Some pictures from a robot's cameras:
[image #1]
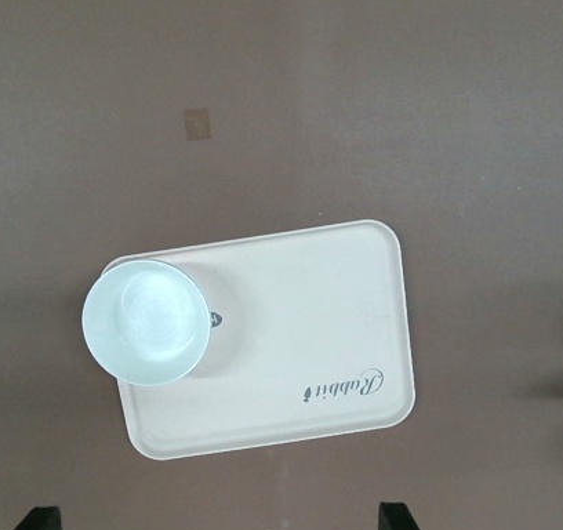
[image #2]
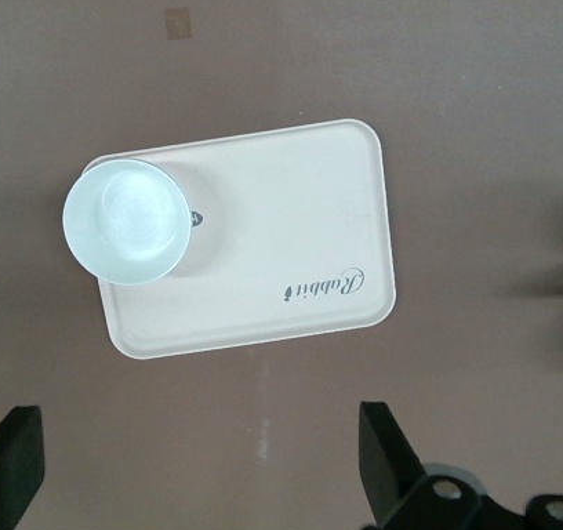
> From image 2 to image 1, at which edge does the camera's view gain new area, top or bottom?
Top.
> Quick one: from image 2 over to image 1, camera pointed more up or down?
Up.
